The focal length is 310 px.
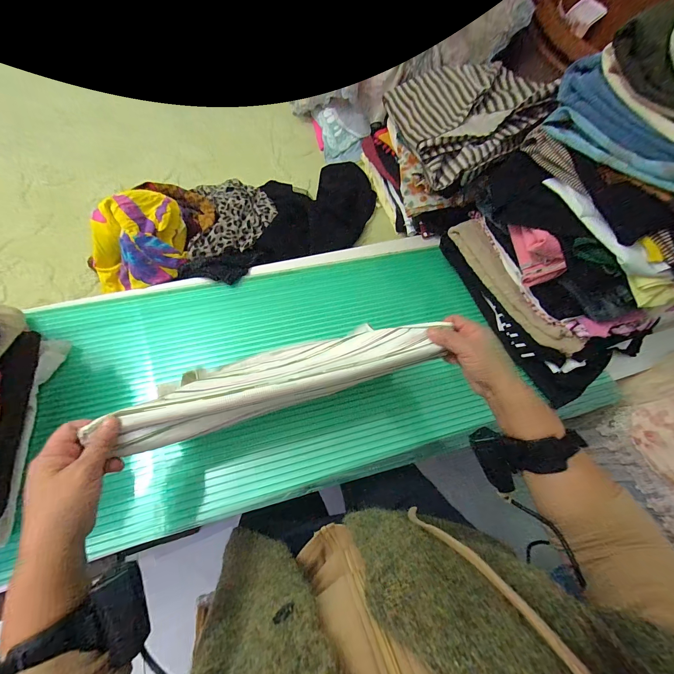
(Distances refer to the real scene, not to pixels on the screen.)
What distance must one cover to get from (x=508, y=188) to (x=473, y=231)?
8.8cm

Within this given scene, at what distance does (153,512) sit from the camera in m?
0.528

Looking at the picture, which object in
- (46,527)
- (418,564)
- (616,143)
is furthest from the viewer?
(616,143)

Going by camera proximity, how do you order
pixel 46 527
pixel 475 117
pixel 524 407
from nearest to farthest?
1. pixel 46 527
2. pixel 524 407
3. pixel 475 117

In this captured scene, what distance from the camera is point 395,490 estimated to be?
0.582 metres

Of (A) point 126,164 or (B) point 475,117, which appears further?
(A) point 126,164

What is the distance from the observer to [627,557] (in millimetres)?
285

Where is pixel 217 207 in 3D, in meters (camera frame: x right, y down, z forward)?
(-0.252, -0.272, 0.645)

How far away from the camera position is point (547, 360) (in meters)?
0.537

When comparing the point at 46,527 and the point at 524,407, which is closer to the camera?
the point at 46,527

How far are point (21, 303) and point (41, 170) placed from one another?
1.268 ft

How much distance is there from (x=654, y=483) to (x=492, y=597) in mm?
627

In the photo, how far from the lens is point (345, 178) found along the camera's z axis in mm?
788

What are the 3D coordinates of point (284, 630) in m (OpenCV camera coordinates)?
(-0.037, 0.205, 0.213)

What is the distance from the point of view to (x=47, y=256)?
0.656 metres

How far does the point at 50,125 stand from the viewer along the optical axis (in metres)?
0.783

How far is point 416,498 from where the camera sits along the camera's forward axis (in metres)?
0.564

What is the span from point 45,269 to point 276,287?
48.3cm

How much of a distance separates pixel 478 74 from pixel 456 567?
75.4 cm

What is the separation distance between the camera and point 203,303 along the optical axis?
0.604m

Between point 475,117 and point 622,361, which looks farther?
point 622,361

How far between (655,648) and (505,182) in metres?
0.587

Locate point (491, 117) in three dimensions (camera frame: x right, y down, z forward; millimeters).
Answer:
(260, -368, 514)
